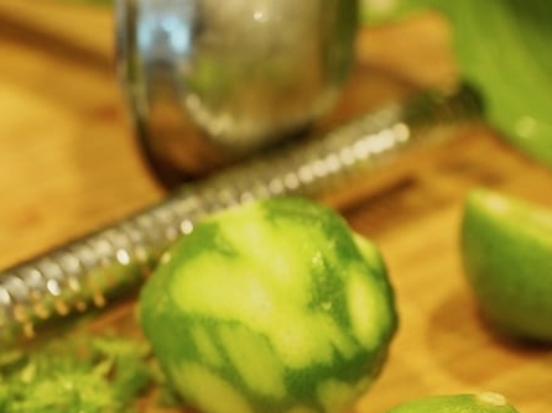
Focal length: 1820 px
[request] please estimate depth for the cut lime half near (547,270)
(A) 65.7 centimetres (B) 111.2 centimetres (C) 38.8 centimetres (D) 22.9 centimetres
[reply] (C)
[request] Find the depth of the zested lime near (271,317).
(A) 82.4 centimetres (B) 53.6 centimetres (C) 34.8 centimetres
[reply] (C)
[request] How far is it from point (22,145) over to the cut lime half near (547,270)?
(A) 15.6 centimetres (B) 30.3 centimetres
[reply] (A)
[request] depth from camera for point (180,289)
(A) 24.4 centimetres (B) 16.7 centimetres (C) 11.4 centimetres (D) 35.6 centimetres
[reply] (D)
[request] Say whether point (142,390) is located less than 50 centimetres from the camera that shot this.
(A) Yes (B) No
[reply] (A)
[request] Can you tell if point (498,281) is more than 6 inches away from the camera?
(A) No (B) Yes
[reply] (B)
